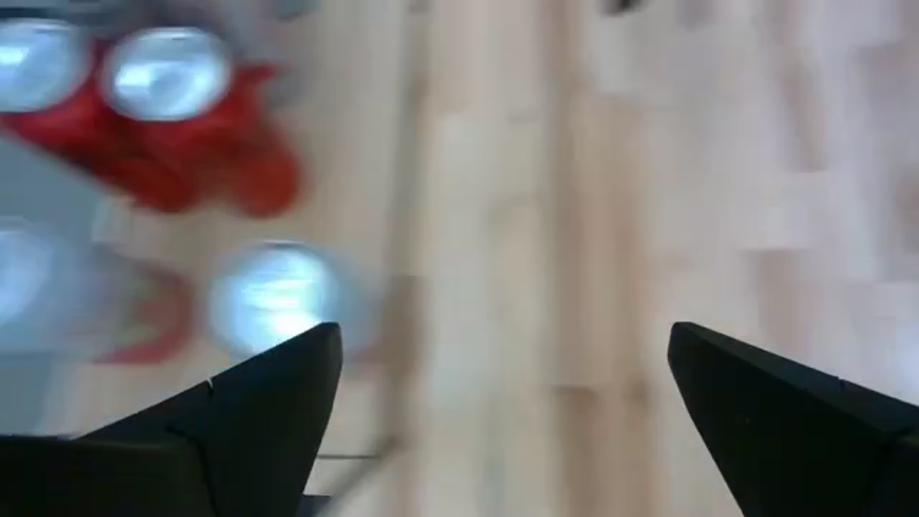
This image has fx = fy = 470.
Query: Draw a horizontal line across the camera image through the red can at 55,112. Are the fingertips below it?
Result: Yes.
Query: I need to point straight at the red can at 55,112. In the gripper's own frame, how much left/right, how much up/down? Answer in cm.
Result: 21.7 cm left, 4.8 cm up.
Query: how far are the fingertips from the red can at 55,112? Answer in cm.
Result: Approximately 26.7 cm.
